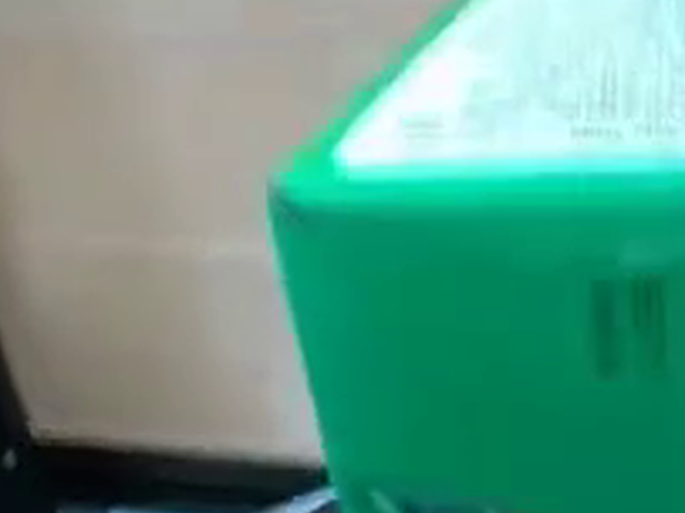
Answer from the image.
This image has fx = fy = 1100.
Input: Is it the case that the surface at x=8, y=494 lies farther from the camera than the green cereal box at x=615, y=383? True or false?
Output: true
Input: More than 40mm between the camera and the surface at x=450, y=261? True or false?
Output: true
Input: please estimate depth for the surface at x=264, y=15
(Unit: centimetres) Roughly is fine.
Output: 20cm
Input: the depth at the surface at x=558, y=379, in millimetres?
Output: 68mm
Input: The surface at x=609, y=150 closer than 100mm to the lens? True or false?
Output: true
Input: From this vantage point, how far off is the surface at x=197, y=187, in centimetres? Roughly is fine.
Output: 22cm
